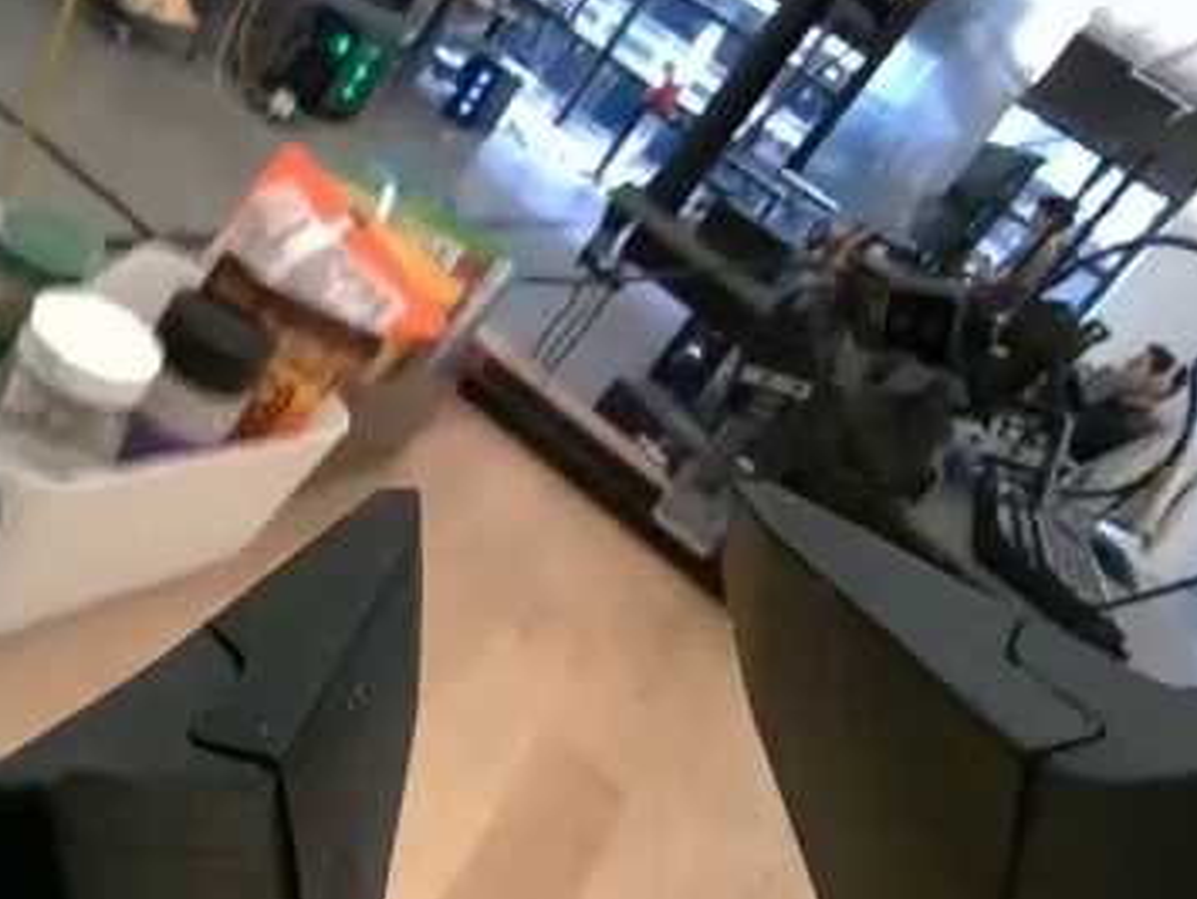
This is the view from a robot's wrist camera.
For grasp planning: is the width of the black cap at <221, 349> more than 2 cm?

yes

With the gripper camera fixed, should the black cap at <221, 349> be shifted right or left to centre it horizontally?

right

which way would the white container at <106, 532> have to go, left or right, to be in the middle of the frame horizontally?

right

In the image, should the jar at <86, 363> move up or down to reach the white container at <106, 532>?

down

Relative to where the black cap at <221, 349> is in the frame, is the white container at <106, 532> up or down?

down

